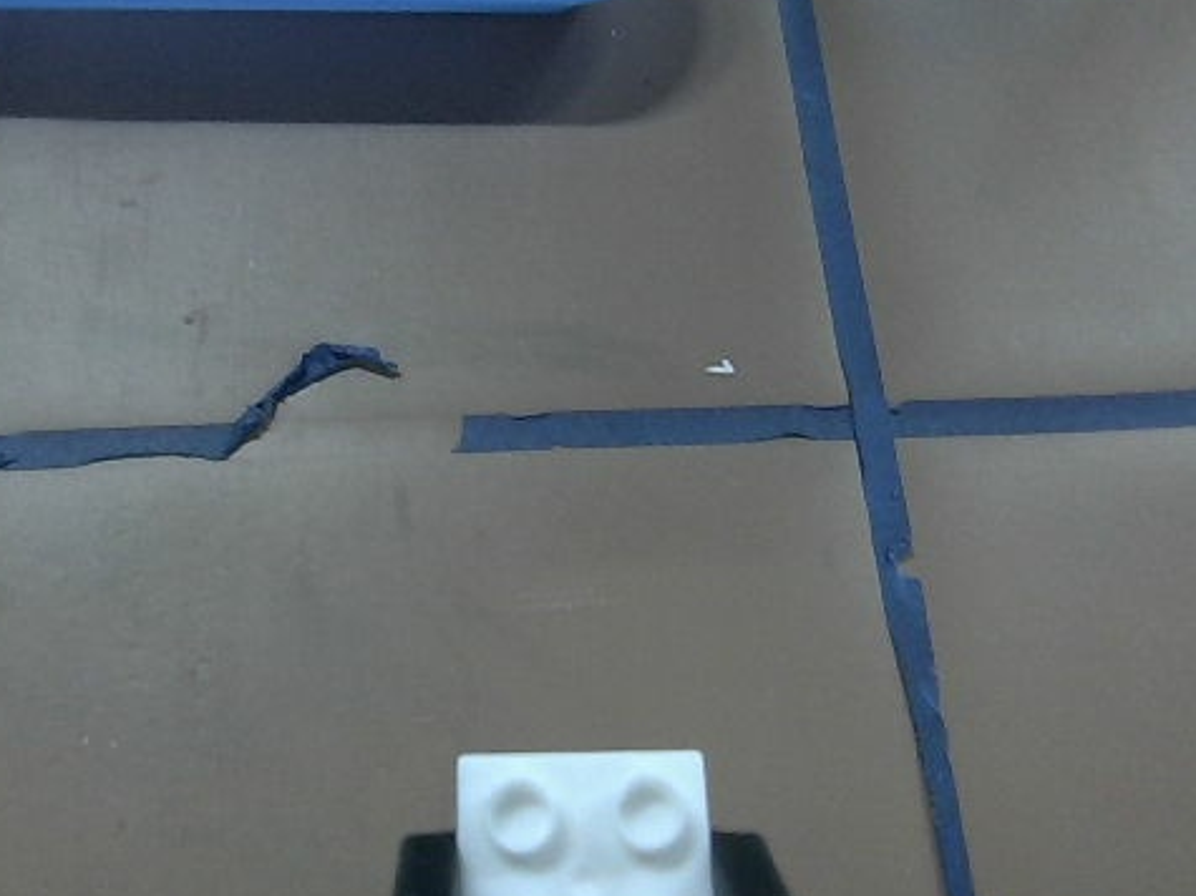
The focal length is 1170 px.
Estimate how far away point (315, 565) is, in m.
0.283
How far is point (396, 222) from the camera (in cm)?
31.5
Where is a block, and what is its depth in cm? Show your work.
Position in the image: (582, 849)
Edges: (459, 888), (711, 888)
Size in pixels = 711 - 459 = 252 px
Actual size ≈ 3.1 cm
Depth = focal length × actual size / size in pixels = 1170 × 3.1 / 252 = 14.4 cm
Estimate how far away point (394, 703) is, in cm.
27.2
